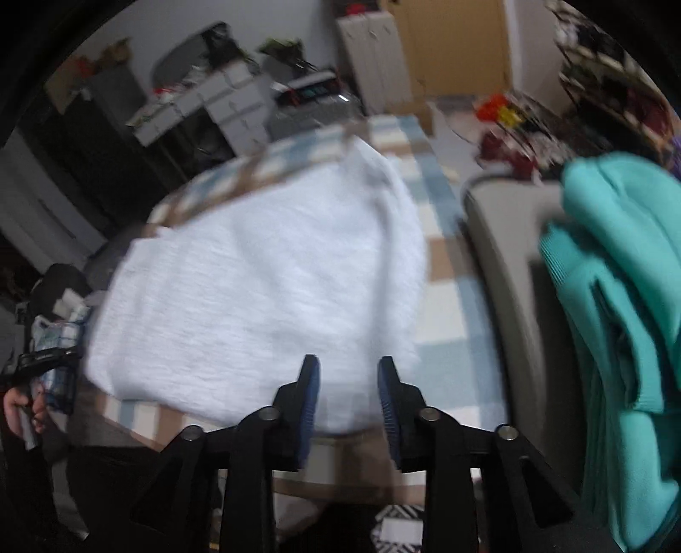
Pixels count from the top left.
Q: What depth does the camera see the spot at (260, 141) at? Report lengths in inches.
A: That's 51.2 inches.
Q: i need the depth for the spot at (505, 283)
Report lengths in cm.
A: I'd say 19.4 centimeters.
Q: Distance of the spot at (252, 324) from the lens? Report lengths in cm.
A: The depth is 24.4 centimeters.
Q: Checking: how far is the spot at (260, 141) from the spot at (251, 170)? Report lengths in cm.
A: Approximately 108.6 centimeters.
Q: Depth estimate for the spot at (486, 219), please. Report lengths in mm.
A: 231 millimeters, roughly.
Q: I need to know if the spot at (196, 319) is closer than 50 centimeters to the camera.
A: Yep.
